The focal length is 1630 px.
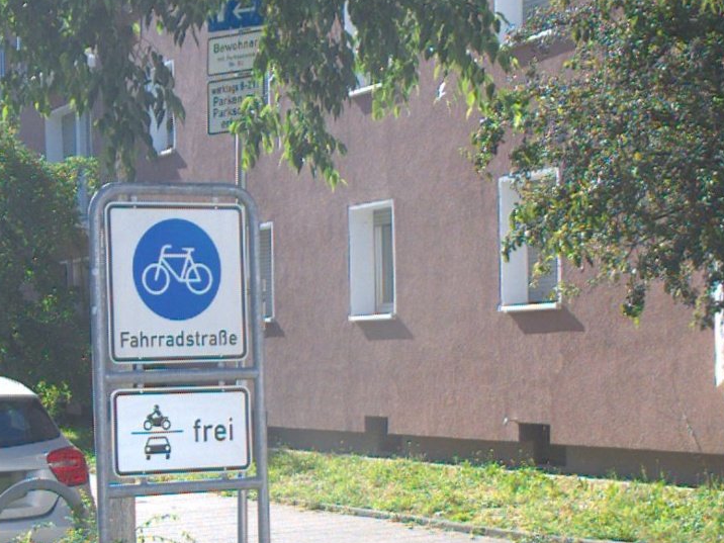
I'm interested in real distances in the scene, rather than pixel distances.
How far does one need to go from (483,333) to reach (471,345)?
0.27m

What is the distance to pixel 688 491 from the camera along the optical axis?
14771 millimetres

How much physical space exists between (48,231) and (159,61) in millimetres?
18858

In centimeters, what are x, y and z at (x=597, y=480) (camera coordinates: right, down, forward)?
(225, 193, 1613)

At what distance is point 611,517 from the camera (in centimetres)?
1271

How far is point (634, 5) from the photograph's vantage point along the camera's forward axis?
473 inches

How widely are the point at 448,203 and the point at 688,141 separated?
8.50m

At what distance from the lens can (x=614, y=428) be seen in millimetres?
17019

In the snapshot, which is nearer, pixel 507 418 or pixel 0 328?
pixel 507 418

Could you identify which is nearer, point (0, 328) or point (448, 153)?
point (448, 153)

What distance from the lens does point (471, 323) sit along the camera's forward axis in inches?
757

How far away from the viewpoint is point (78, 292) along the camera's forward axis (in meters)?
26.9

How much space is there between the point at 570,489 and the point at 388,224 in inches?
285

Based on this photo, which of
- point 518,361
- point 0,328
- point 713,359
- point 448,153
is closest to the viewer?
point 713,359

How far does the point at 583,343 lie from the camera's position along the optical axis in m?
17.5

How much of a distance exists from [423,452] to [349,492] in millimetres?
4800

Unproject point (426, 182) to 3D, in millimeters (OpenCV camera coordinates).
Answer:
(759, -1020, 20091)

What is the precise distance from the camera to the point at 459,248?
63.8ft

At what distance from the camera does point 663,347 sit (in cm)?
1641

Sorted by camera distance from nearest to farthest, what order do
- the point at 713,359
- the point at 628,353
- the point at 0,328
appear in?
the point at 713,359, the point at 628,353, the point at 0,328

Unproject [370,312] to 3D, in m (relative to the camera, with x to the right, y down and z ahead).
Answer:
(0.11, 0.52, 21.57)

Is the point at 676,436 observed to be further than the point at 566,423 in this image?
No

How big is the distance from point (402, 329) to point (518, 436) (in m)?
2.62
